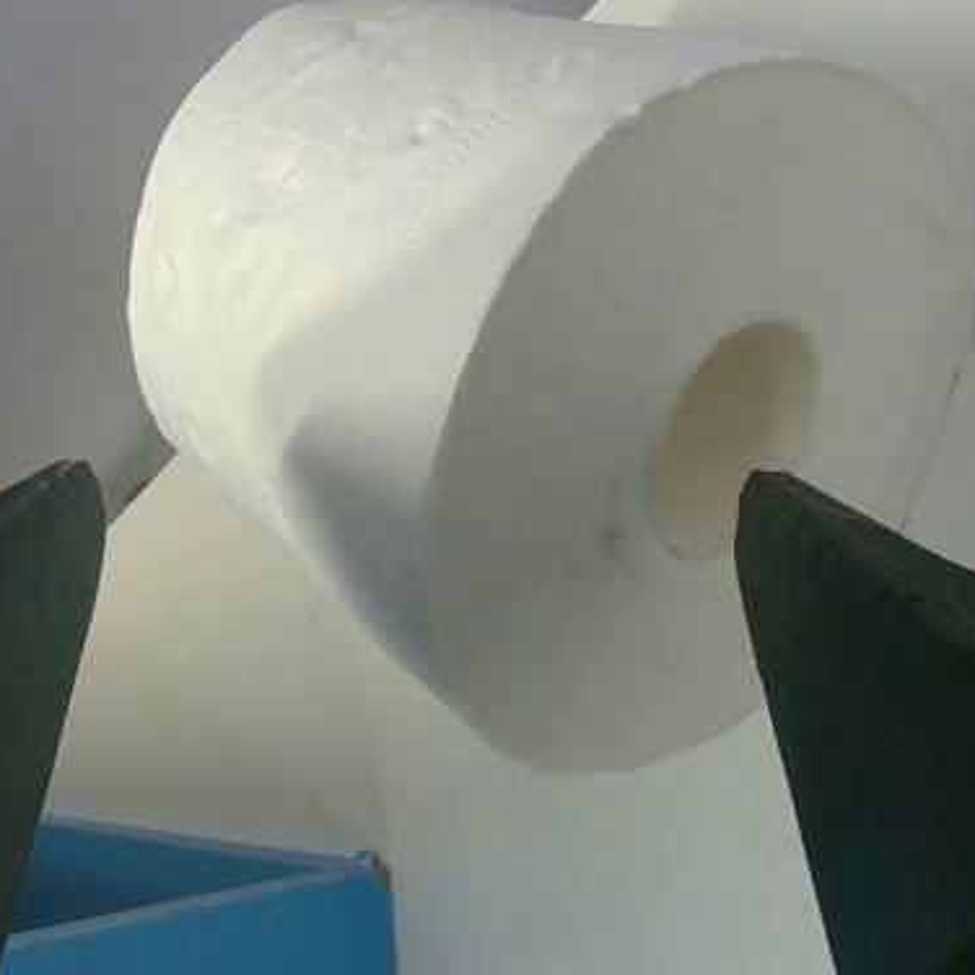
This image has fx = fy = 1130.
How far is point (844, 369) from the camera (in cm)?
16.2
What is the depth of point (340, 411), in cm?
13.7
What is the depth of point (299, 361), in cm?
14.4
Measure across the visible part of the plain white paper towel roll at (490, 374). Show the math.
Real span ≈ 13.2 cm
Opposite edges: (130, 303), (921, 461)
Apparent span = sqrt((921 - 130)^2 + (461 - 303)^2) = 807 px
